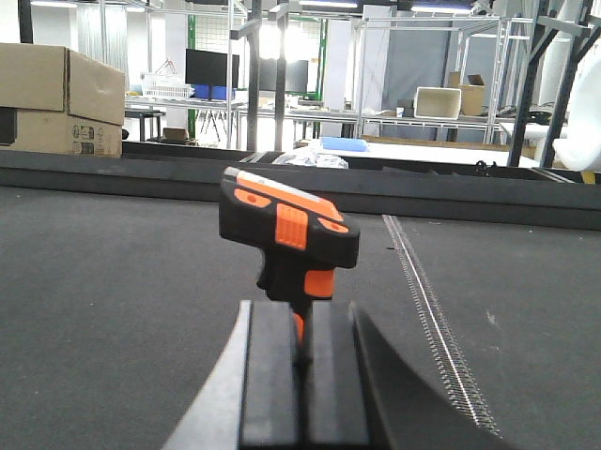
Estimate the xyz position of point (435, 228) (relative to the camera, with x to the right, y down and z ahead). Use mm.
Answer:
(247, 30, 848)

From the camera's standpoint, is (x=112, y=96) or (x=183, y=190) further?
(x=112, y=96)

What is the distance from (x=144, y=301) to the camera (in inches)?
20.19

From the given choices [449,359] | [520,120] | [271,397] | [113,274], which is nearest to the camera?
[271,397]

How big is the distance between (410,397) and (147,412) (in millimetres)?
310

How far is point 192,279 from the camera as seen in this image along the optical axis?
22.58 inches

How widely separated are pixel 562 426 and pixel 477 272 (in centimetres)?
31.1

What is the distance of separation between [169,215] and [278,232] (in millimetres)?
595

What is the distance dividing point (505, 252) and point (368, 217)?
0.251 m

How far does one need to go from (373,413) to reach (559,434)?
0.341 m

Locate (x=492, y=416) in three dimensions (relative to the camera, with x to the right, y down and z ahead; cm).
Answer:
(14.8, 15.8, 36.0)

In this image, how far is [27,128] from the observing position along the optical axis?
3.158ft

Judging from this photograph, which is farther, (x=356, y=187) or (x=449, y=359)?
(x=356, y=187)

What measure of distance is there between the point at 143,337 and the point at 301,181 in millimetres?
529

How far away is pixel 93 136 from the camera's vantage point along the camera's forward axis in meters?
1.067

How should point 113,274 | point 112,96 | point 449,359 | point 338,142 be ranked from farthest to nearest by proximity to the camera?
point 338,142 > point 112,96 > point 113,274 > point 449,359

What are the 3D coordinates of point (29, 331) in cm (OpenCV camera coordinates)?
(-25.5, 11.3, 44.2)

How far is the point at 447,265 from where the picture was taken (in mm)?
671

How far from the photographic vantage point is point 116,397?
356 millimetres

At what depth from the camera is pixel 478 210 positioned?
2.952ft

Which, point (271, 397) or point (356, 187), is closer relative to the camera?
point (271, 397)

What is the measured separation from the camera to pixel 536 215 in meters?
0.890

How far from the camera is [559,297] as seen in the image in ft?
1.908
